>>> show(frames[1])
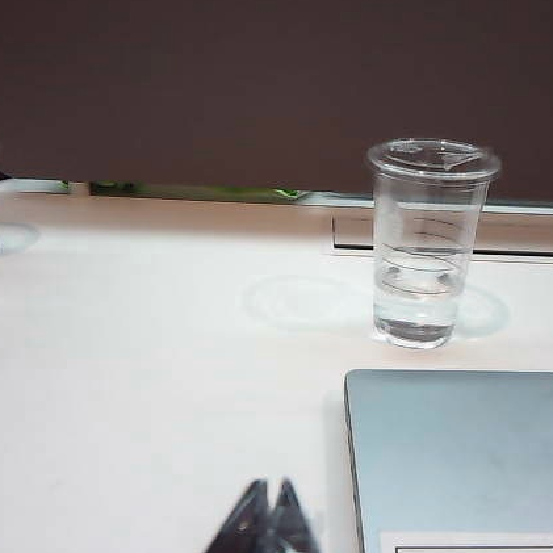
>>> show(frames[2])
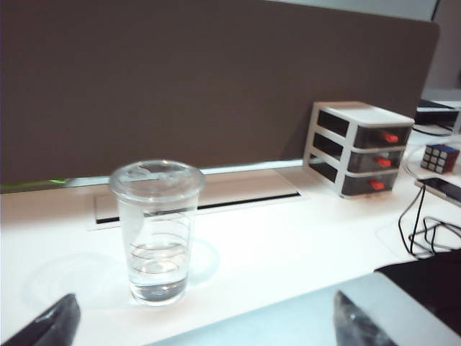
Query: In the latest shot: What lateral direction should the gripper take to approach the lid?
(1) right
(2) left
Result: 2
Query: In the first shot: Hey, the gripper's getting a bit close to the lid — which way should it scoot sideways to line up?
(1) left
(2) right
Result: 2
